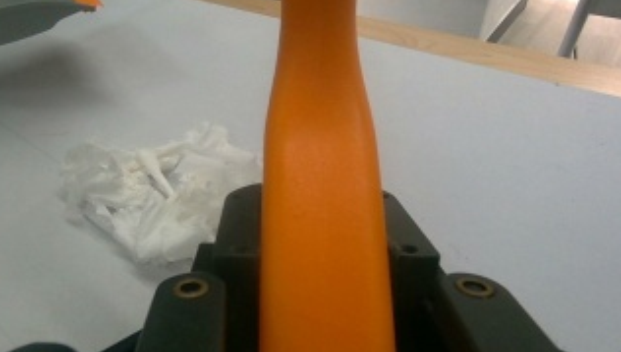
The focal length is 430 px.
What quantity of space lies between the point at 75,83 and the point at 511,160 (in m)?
0.370

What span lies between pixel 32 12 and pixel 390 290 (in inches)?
14.02

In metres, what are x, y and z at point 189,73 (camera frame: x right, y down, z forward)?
(-0.113, -0.095, 0.394)

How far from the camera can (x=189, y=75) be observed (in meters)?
0.392

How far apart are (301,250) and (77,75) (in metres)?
0.404

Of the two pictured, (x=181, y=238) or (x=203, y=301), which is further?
(x=181, y=238)

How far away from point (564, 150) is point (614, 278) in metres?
0.107

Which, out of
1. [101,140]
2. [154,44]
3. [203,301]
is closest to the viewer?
[203,301]

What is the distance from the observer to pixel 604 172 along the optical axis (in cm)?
28.8

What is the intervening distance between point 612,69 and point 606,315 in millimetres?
317

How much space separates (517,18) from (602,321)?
2.198 meters

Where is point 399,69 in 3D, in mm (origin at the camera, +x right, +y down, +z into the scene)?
(79, -95, 397)

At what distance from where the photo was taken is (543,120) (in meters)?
0.332

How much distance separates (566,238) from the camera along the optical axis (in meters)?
0.245

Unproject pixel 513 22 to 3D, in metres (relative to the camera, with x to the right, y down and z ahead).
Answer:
(0.910, -0.690, 2.056)

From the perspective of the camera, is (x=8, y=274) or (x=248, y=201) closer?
(x=248, y=201)

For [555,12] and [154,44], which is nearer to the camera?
[154,44]

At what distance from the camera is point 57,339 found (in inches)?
7.47

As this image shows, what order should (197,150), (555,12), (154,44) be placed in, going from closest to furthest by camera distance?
(197,150)
(154,44)
(555,12)

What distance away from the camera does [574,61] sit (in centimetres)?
44.9

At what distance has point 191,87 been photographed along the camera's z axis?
1.231ft

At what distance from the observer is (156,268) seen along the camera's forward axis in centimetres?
22.4

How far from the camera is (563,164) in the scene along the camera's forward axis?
29.4 cm
